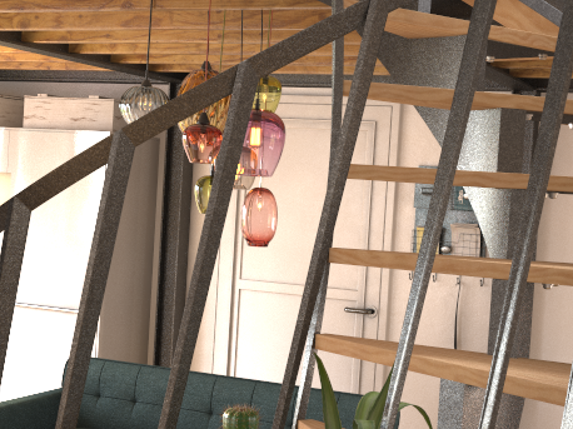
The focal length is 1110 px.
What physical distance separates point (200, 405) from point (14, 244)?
3480 mm

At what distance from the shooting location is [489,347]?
2722mm

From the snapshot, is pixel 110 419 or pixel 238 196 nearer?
pixel 110 419

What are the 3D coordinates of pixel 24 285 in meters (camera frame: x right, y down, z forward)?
(-1.65, 0.45, 7.03)

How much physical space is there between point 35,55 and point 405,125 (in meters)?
2.22

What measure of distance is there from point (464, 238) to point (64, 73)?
2966 millimetres

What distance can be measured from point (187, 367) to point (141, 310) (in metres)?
5.30

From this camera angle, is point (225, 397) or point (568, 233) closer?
point (225, 397)

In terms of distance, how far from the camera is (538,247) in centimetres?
622

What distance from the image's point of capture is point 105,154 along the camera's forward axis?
2.01 m

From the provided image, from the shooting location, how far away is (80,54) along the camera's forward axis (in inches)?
240

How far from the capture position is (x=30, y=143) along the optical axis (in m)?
7.01

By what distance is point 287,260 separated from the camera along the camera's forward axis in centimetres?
687

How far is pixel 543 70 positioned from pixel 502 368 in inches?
155

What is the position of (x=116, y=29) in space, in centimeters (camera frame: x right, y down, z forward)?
(-75, -82, 495)

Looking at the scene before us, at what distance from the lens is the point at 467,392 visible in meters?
2.52

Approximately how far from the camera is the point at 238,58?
19.7ft

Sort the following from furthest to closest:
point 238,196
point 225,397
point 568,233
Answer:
point 238,196, point 568,233, point 225,397

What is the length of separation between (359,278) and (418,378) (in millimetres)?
690

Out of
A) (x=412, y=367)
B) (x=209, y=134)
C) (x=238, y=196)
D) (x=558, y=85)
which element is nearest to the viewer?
(x=558, y=85)

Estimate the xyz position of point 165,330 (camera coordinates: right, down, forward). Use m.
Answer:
(-0.78, 0.75, 7.15)

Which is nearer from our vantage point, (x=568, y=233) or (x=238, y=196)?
(x=568, y=233)

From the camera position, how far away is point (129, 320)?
7.09 metres
